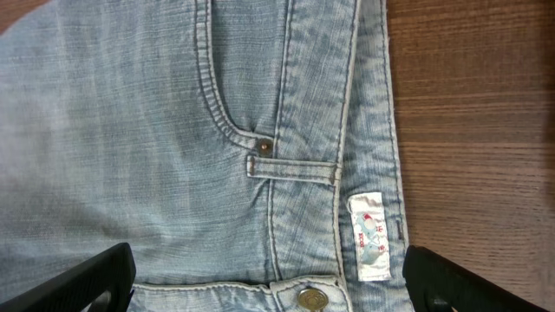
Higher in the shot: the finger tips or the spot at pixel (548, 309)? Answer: the finger tips
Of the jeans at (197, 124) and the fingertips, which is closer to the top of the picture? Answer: the jeans at (197, 124)
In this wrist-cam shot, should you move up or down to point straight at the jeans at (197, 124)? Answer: up
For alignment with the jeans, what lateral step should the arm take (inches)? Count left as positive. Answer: 2.1
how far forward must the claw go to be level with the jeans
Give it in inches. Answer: 4.3
